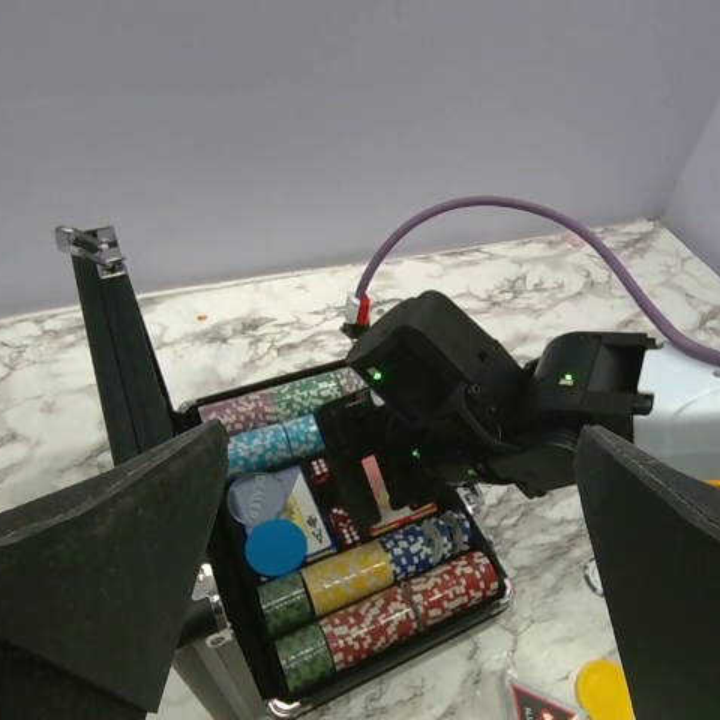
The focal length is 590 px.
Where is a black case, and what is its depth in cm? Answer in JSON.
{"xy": [143, 419], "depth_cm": 30.7}
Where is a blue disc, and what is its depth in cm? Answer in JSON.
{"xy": [276, 546], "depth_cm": 48.3}
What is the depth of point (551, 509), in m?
0.584
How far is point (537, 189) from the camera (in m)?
0.849
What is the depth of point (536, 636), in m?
0.496
